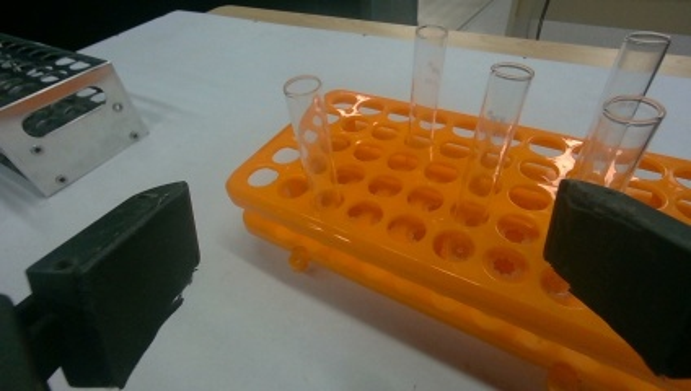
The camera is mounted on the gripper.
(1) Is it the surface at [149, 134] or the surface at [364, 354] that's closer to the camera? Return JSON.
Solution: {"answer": "surface at [364, 354]"}
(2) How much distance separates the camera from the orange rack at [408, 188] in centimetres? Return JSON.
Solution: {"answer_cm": 18.3}
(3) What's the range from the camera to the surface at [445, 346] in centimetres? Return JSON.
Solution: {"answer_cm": 17.1}
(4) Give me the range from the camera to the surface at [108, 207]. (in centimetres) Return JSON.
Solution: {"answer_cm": 27.4}
